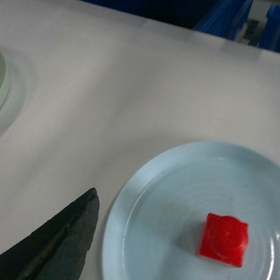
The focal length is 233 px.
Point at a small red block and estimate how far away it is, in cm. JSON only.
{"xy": [223, 239], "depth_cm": 15.3}
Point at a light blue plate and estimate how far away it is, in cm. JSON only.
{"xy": [177, 199], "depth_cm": 21.7}
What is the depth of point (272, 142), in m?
0.25
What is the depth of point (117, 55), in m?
0.33
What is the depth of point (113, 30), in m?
0.35
